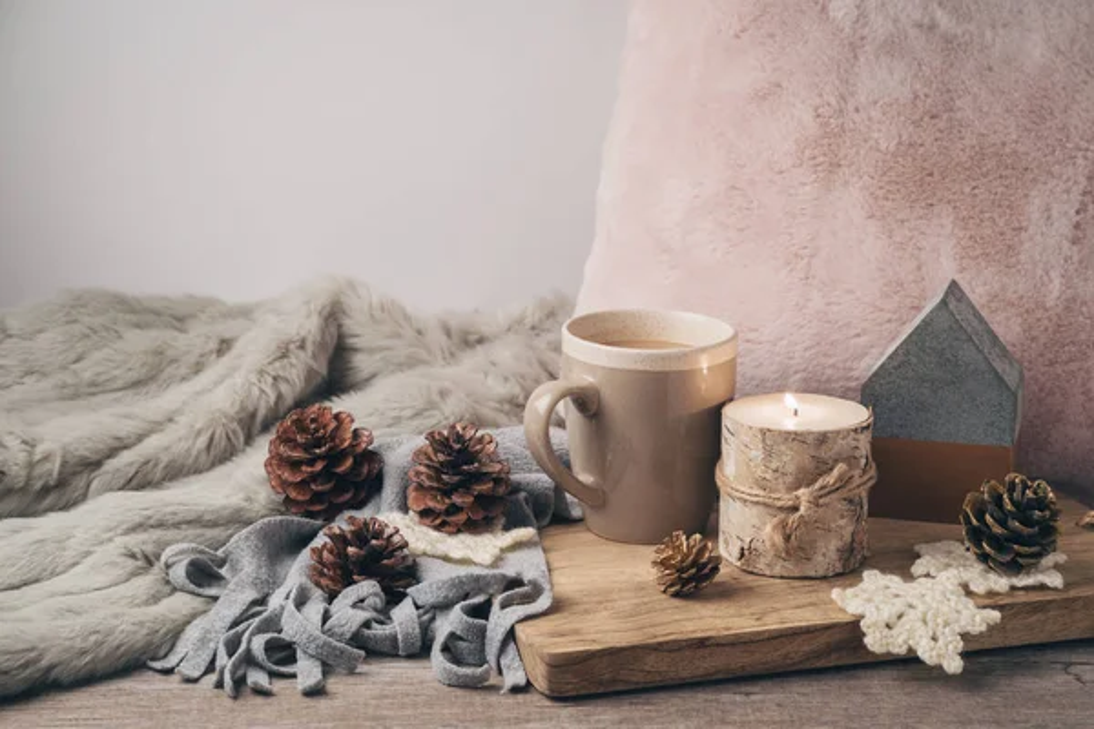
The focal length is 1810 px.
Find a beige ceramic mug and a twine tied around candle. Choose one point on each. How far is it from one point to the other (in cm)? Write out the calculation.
Beige ceramic mug: at (639, 420), depth ≈ 91.6 cm
Twine tied around candle: at (801, 500), depth ≈ 87.8 cm
Difference in the image plane ≈ 8.6 cm
Depth difference = 91.6 - 87.8 = 3.8 cm
Distance = √(difference in the image plane² + depth difference²) = √(8.6² + 3.8²) = 9.4 cm
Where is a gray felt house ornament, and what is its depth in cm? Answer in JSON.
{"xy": [941, 410], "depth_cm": 94.4}
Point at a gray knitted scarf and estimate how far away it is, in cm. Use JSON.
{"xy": [361, 615], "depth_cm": 86.4}
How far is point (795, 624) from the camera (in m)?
0.84
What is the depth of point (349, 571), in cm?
89.1
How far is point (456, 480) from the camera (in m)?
0.95
